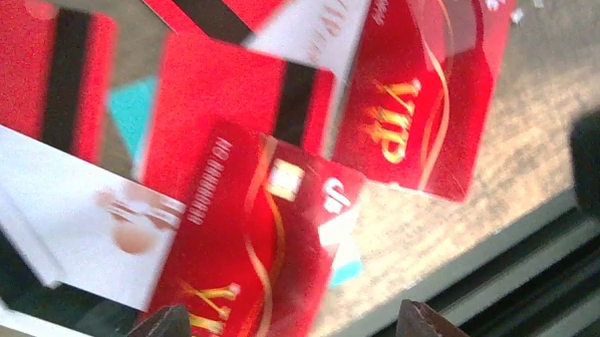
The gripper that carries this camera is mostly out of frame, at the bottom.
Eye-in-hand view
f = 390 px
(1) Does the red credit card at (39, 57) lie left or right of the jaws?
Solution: left
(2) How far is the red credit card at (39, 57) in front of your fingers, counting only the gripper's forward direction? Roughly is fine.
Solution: 5 centimetres
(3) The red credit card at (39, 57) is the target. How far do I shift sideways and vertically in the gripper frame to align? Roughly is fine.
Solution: 7 centimetres to the left / 6 centimetres up
